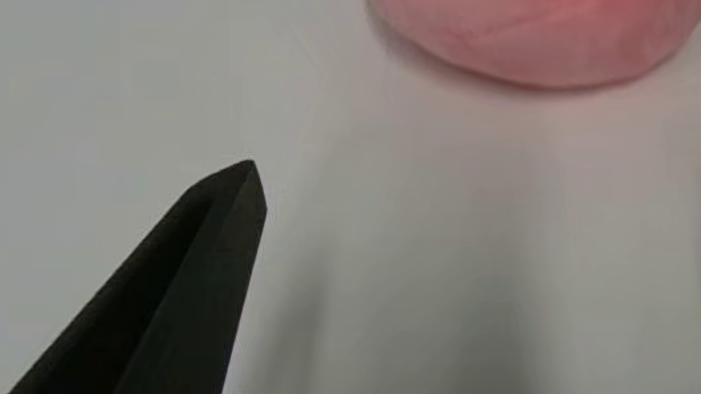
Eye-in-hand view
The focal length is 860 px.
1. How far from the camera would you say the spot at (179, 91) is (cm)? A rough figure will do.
29 cm.
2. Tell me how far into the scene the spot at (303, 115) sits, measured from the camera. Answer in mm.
274 mm.
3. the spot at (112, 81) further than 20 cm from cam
Yep.
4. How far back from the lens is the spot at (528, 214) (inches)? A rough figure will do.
9 in.
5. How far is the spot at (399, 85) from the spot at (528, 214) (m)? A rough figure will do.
0.07 m.
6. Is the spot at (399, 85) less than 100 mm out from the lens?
Nope.
